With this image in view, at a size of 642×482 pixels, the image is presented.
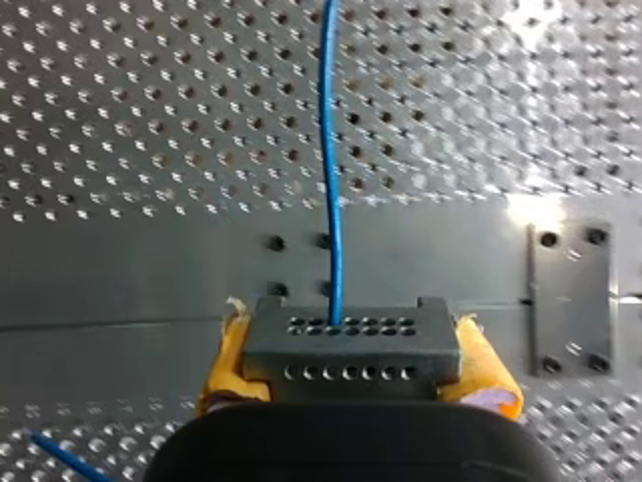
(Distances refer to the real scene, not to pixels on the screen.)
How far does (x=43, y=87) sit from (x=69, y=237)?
0.09 m

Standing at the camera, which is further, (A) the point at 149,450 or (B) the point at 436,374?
(A) the point at 149,450

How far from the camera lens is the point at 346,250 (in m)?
0.38

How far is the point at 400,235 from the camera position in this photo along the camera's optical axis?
38.1cm

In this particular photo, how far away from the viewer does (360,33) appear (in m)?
0.37

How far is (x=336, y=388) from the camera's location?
121 millimetres

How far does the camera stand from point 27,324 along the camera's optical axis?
0.39 m

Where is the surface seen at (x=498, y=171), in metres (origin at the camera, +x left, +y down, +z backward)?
(-0.111, -0.043, -0.376)

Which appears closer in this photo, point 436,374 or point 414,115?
point 436,374

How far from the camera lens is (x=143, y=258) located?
15.13 inches

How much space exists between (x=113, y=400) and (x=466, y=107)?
0.956 feet

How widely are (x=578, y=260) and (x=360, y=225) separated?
0.14 m

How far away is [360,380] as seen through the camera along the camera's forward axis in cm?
12.1

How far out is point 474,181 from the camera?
0.38m

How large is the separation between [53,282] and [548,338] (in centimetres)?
31.6

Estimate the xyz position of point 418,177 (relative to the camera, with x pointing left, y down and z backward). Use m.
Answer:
(-0.061, -0.040, -0.378)
